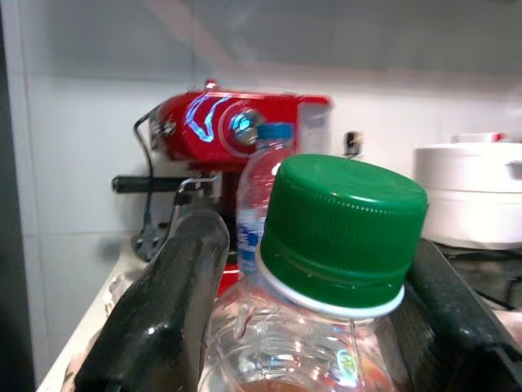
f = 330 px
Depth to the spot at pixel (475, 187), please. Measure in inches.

roughly 21in

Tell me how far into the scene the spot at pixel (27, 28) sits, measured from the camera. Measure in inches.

roughly 21in

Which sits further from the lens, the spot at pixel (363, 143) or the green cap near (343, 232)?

the spot at pixel (363, 143)

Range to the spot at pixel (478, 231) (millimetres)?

roughly 540mm

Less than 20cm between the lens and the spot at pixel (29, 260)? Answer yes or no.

no

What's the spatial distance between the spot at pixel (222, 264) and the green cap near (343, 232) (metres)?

roughly 0.04m

